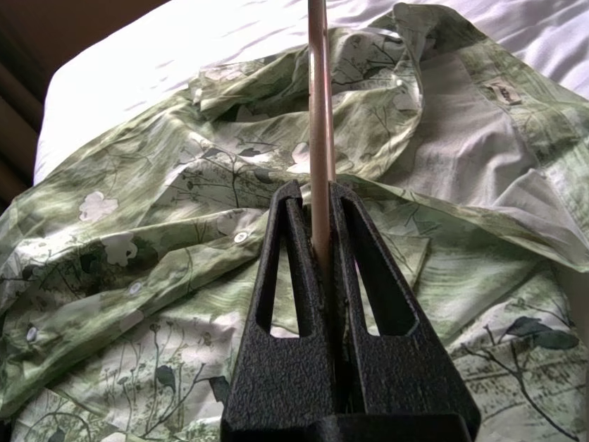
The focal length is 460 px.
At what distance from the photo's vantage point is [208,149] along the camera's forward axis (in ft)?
1.459

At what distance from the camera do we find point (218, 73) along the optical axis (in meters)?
0.548

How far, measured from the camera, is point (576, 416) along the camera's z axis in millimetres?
227

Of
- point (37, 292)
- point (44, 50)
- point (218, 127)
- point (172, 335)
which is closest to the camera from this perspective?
point (172, 335)

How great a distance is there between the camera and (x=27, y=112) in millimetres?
1443

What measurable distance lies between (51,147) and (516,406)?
0.641m

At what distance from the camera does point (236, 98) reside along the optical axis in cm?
49.0

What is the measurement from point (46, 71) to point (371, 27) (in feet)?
4.356

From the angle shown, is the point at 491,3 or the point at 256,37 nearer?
the point at 491,3

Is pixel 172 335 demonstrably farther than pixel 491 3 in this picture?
No

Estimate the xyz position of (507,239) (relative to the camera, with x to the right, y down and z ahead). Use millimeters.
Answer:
(131, 11, 282)

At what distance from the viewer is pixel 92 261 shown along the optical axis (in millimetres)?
419

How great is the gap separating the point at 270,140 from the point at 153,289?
7.58 inches

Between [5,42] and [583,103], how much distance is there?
1.526 meters

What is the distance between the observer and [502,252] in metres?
0.296

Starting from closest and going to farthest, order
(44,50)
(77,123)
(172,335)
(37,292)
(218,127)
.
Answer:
(172,335) < (37,292) < (218,127) < (77,123) < (44,50)

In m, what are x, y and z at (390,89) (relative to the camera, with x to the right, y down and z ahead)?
(0.088, -0.122, 0.418)

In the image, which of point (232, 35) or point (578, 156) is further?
point (232, 35)

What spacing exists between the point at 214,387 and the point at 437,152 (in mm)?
253

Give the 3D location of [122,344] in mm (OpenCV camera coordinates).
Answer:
(-141, 101, 366)

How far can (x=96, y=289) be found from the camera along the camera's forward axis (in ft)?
1.340

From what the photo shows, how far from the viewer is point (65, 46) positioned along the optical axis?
142.5cm

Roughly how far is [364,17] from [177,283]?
40.6cm
